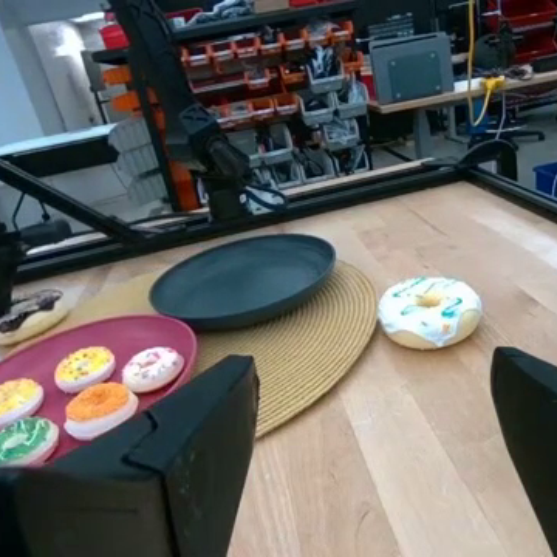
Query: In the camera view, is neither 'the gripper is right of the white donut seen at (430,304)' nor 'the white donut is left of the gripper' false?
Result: no
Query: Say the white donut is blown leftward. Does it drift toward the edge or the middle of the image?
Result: the middle
